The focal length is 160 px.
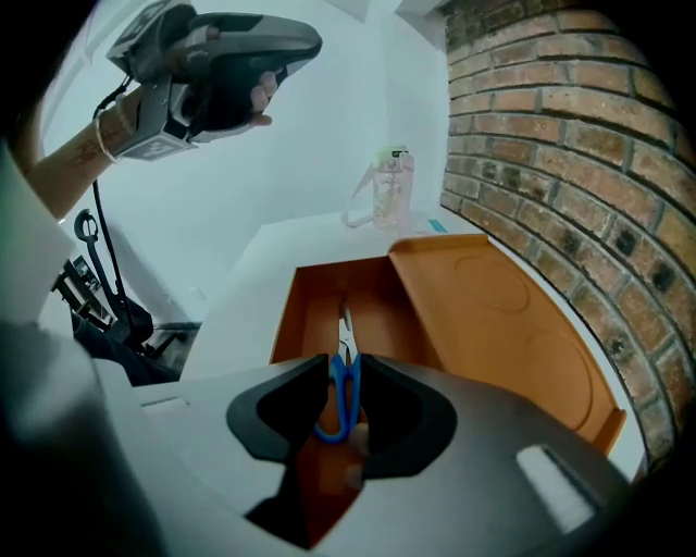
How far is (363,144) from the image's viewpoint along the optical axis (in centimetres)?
40.1

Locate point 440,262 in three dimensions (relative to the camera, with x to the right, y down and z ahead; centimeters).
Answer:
(9.7, -1.3, 15.7)

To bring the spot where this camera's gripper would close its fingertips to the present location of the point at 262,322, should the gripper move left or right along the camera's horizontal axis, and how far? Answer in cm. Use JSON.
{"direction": "left", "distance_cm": 10.7}

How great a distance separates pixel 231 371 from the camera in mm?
149

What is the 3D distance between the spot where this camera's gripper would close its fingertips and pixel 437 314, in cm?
8.0

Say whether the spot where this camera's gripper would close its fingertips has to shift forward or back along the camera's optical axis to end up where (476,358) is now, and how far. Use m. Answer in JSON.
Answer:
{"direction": "back", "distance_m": 0.022}

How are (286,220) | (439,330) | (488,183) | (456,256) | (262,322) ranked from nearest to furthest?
1. (439,330)
2. (456,256)
3. (262,322)
4. (488,183)
5. (286,220)

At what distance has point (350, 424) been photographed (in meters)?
0.106

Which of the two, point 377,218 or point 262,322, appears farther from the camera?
point 377,218

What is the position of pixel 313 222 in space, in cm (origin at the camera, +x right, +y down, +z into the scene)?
(-9.7, -15.3, 45.4)

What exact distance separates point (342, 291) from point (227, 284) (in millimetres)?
223

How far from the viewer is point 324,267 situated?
189 millimetres

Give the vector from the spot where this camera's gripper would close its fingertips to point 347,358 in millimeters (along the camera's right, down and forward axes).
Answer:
(7, 30, 47)

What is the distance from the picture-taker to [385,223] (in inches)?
14.60

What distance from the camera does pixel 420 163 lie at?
1.444 ft

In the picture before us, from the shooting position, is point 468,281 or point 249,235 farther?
point 249,235

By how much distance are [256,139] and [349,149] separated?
0.277 meters

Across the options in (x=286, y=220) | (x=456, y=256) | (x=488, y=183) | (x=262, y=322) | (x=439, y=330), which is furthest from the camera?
(x=286, y=220)

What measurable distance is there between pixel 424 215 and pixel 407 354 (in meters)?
0.413

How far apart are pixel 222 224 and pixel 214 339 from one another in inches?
19.47

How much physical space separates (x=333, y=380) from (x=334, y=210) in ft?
1.575

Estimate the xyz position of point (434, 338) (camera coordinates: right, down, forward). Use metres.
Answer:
(0.059, 0.043, 0.099)

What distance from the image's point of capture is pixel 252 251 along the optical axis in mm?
353

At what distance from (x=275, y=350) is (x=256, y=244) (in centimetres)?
34.7

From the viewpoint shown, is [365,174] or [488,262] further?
[365,174]

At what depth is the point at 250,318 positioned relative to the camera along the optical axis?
0.678 feet

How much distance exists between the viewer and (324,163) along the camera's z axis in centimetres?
42.6
